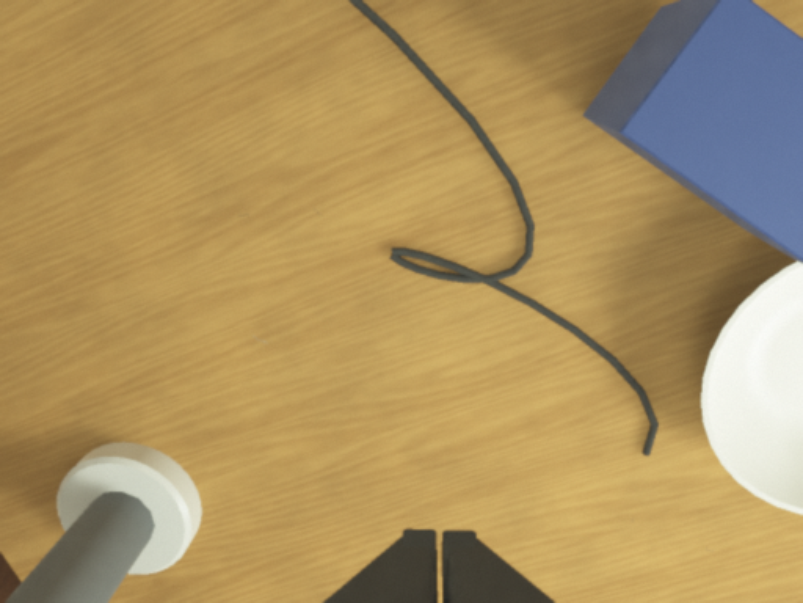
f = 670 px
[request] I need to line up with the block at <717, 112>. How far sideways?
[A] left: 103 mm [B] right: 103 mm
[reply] B
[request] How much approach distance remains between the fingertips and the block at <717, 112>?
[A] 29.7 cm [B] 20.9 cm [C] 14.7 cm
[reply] C
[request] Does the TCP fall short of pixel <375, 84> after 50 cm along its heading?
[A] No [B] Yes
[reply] A
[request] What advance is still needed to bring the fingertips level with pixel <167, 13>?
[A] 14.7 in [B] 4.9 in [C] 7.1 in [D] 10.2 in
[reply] D
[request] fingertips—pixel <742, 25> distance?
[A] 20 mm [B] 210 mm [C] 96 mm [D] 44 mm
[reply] B
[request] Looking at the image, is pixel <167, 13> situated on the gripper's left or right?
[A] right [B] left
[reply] B
